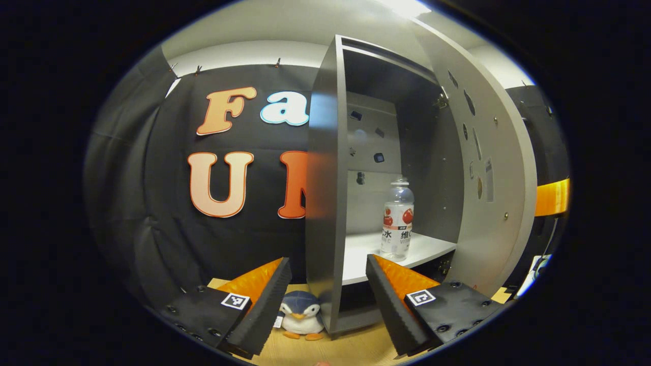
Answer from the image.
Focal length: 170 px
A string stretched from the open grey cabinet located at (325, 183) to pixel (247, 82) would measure 85.0 centimetres.
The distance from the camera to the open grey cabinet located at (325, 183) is 28.2 centimetres.
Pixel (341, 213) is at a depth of 21.6 centimetres.
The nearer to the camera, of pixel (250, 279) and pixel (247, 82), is pixel (250, 279).
